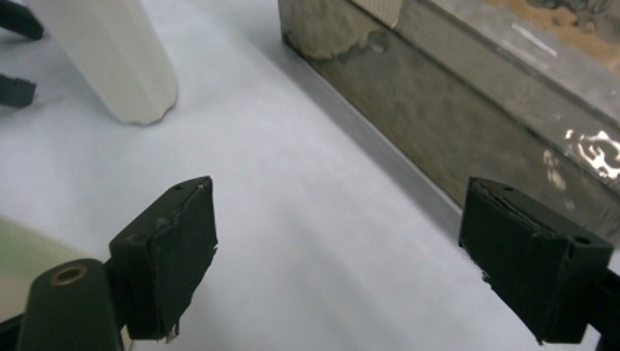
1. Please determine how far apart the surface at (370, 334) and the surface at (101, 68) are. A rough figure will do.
Best guess: 22cm.
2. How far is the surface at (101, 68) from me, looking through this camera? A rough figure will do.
The surface at (101, 68) sits about 19cm away.
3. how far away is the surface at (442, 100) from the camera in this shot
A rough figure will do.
Maybe 16cm.
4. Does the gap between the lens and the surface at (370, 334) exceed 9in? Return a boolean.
false
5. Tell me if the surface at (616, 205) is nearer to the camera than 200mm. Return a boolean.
true
